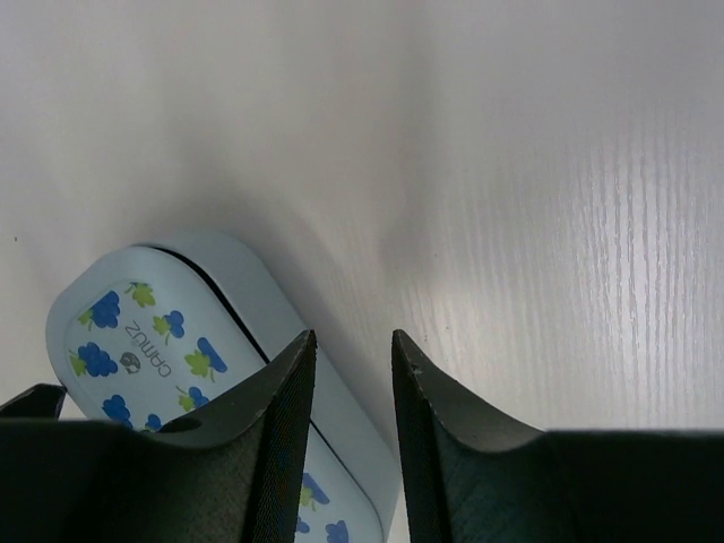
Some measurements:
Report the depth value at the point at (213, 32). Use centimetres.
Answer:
19.4 centimetres.
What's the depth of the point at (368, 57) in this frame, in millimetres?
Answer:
179 millimetres.
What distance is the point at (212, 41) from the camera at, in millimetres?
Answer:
195 millimetres.
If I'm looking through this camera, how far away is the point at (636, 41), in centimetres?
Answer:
15.3 centimetres.
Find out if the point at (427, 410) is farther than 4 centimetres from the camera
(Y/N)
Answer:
Y.
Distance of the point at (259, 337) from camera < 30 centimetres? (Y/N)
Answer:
Y.
